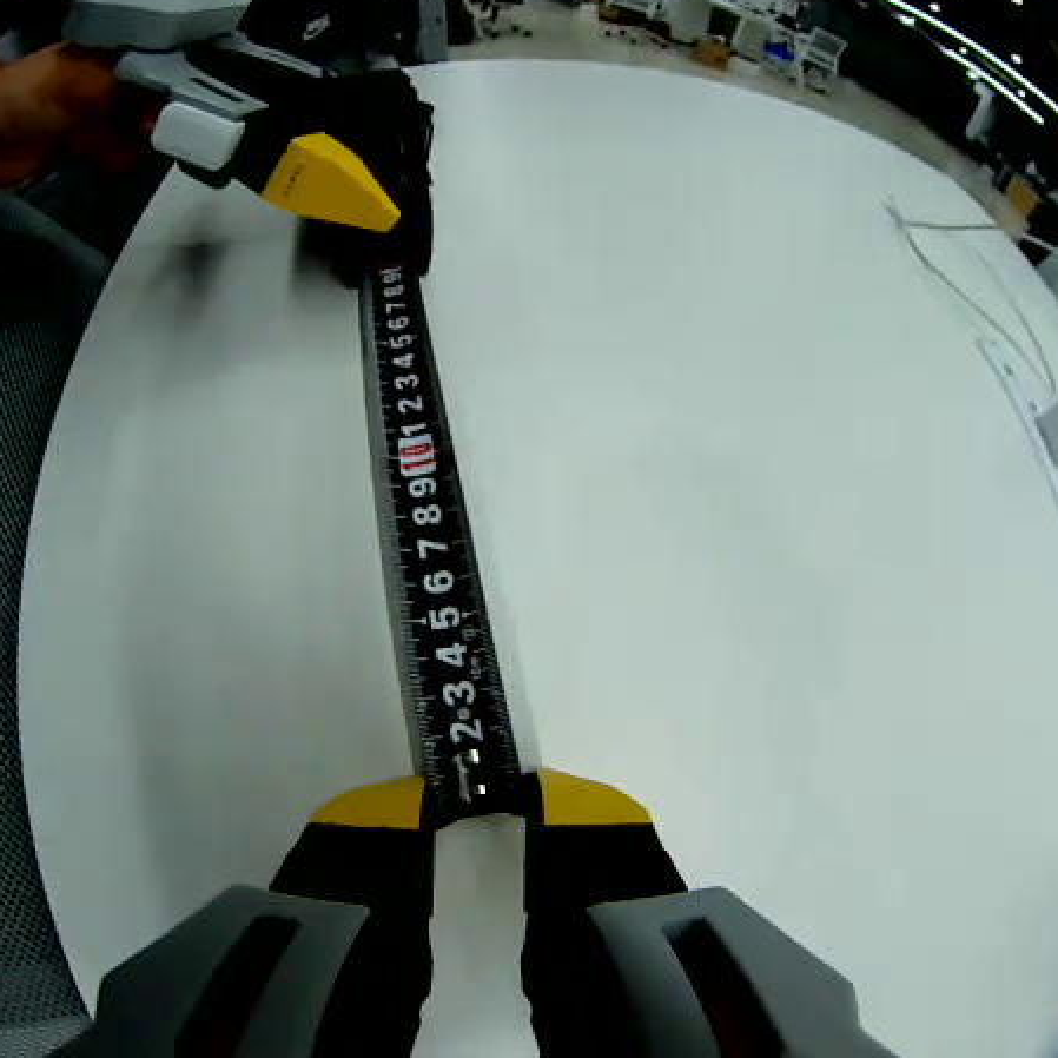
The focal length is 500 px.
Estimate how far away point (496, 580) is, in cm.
14.0
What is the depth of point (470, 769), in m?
0.104
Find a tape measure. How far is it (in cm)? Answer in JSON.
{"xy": [441, 632], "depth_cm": 11.8}
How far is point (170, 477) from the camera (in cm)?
15.6
